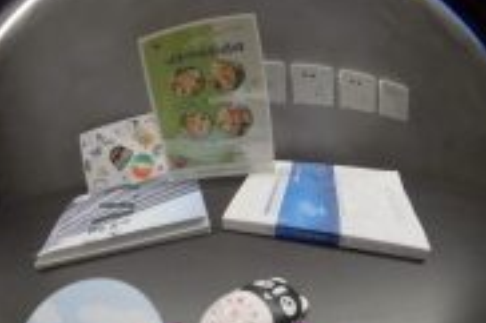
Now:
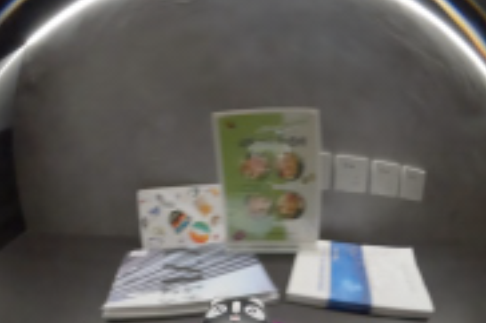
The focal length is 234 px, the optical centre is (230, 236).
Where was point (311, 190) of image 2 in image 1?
[257, 101]
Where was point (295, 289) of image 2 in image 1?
[233, 214]
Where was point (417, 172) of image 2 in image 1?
[398, 87]
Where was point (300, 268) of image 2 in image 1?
[246, 190]
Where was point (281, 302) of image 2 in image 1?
[215, 231]
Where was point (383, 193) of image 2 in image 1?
[356, 108]
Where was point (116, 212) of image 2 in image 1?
[67, 162]
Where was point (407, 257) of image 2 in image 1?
[392, 181]
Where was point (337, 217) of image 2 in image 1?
[301, 135]
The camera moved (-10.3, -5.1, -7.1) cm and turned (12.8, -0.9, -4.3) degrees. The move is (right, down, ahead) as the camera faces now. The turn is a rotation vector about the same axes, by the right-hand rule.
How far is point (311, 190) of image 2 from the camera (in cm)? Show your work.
Match in image 1: (257, 101)
Lens distortion: too large to triangulate
Depth by eye ≈ 46.4 cm
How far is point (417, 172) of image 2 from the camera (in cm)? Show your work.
Match in image 1: (398, 87)
Lens distortion: too large to triangulate
Depth by eye ≈ 45.7 cm
